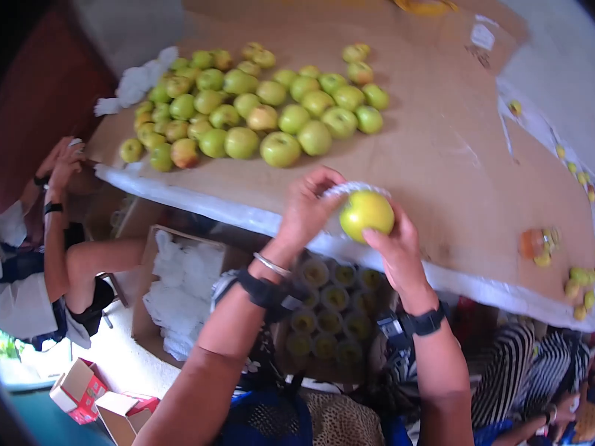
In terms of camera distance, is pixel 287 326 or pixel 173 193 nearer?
pixel 173 193

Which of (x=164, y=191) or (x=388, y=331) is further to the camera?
(x=164, y=191)

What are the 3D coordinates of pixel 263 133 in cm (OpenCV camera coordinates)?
(-6.8, -17.4, 42.1)

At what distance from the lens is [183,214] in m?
0.826

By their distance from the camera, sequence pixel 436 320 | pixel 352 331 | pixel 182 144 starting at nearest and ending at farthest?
pixel 436 320 → pixel 182 144 → pixel 352 331

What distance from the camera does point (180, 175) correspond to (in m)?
0.439

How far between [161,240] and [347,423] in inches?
25.35

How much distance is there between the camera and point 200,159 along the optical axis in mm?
433

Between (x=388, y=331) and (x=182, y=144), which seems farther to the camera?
(x=182, y=144)

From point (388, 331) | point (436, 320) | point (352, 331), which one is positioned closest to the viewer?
point (436, 320)

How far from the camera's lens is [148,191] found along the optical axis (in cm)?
44.6

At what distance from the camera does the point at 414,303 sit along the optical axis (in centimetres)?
25.5

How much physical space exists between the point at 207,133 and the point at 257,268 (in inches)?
11.99

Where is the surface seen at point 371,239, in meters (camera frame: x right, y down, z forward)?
(0.082, 0.018, 0.245)

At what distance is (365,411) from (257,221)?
1.204ft

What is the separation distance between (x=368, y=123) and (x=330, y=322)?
547 mm

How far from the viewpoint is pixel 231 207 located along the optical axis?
0.418m

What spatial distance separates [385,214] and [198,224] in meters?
0.667

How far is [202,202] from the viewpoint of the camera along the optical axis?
1.409 ft

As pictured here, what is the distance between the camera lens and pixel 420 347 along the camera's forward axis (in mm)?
255

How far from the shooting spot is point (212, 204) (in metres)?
0.427

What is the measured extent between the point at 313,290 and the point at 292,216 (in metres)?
0.418

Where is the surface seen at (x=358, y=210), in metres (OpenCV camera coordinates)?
(0.071, -0.014, 0.260)
